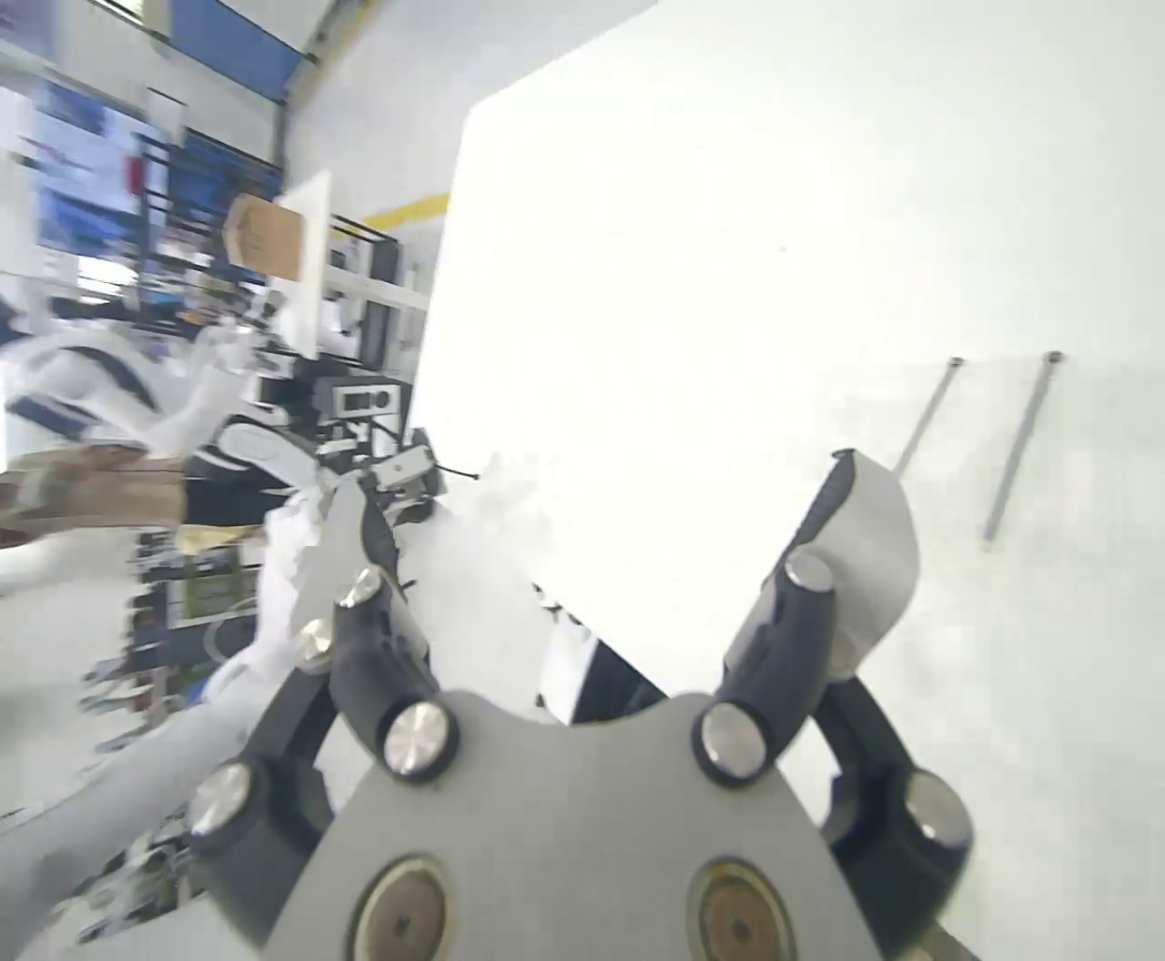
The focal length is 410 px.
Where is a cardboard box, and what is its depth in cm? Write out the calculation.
Location: (265, 235)
Opposite edges: (256, 271), (273, 203)
Span in the image = sqrt((273 - 256)^2 + (271 - 203)^2) = 70 px
Physical span ≈ 23.2 cm
Depth = focal length * physical span / span in the image = 410 * 23.2 / 70 = 135.9 cm
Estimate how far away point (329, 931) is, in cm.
4.6
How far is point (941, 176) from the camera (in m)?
0.237
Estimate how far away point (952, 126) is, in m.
0.234
